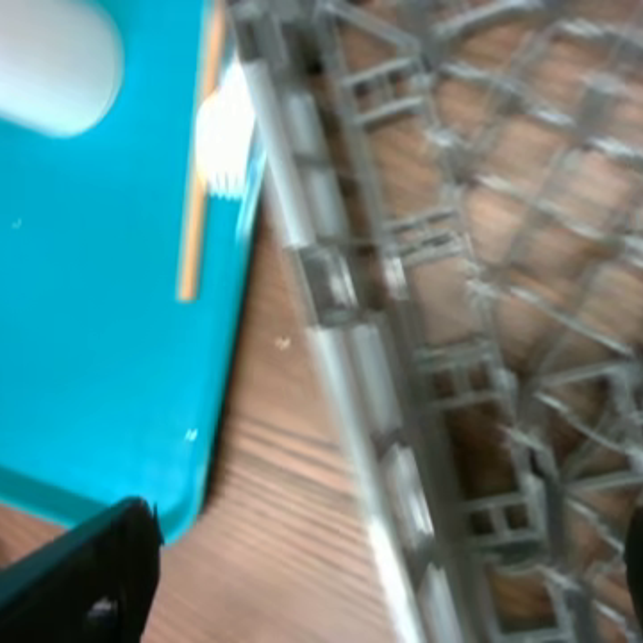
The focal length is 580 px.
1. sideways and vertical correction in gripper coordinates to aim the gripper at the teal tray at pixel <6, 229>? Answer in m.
The gripper should go 0.241 m to the left and 0.026 m down.
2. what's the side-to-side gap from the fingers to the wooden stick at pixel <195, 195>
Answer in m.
0.110 m to the left, roughly.
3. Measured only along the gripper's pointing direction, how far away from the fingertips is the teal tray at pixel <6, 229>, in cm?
27.4 cm from the fingertips.
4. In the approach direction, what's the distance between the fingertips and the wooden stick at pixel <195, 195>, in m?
0.247 m forward.
